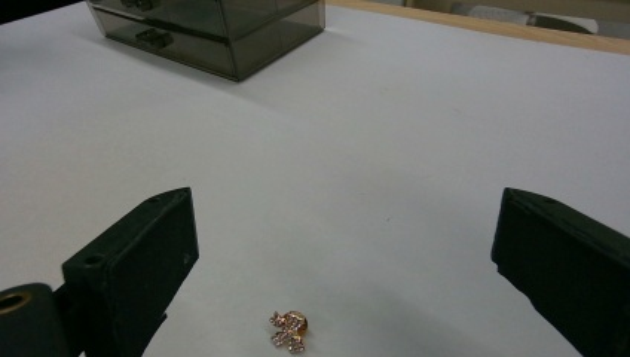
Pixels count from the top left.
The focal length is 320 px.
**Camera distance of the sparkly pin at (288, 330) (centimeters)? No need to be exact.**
13 cm

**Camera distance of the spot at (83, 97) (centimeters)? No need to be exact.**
28 cm

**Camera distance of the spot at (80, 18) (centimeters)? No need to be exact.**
44 cm

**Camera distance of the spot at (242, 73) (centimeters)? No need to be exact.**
28 cm

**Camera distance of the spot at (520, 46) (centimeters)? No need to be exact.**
30 cm

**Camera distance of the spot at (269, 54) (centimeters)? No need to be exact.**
30 cm

